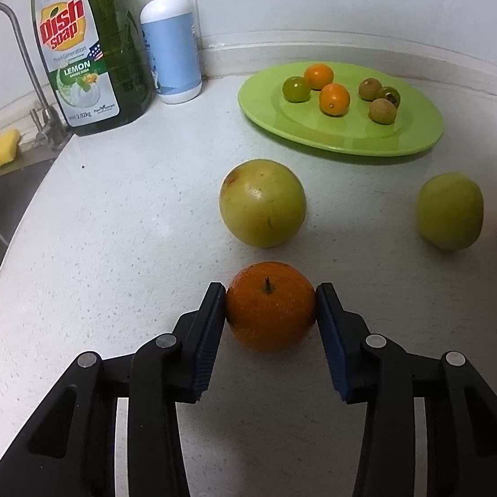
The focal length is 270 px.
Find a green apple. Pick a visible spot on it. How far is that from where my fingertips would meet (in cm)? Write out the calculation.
Where the fingertips would meet: pixel (269, 291), depth ≈ 13.1 cm
Green apple: pixel (262, 197), depth ≈ 13.4 cm
Ahead = object depth − fingertip depth = 13.4 − 13.1 = 0.3 cm
Right of the fingertips ≈ -0.3 cm
Down from the fingertips ≈ -4.6 cm
Straight-line distance = √(ahead² + right² + down²) = √(0.3² + (-0.3)² + (-4.6)²) = 4.6 cm
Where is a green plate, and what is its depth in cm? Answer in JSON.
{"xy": [418, 127], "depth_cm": 23.2}
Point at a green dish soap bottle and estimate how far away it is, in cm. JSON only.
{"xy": [89, 36], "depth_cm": 18.2}
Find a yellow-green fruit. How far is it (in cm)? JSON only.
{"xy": [450, 201], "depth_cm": 13.0}
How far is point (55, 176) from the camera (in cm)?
22.6
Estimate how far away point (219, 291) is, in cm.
10.6
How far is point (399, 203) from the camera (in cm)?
18.5
